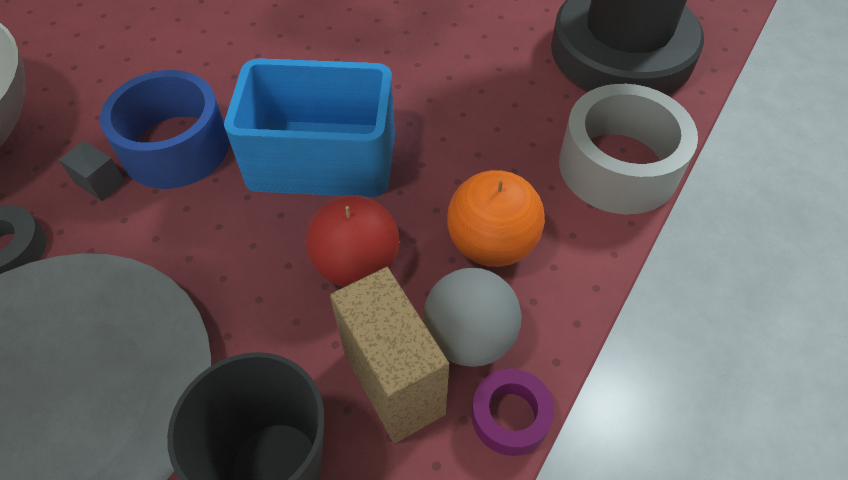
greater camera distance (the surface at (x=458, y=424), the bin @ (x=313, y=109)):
The bin @ (x=313, y=109).
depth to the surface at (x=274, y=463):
425 millimetres.
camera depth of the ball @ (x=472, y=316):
418 millimetres.
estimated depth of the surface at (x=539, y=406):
431 millimetres.
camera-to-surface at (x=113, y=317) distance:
483 millimetres.
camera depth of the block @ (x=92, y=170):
529 millimetres.
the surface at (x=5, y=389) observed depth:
454 millimetres.
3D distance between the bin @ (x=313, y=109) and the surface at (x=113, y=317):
237 millimetres.
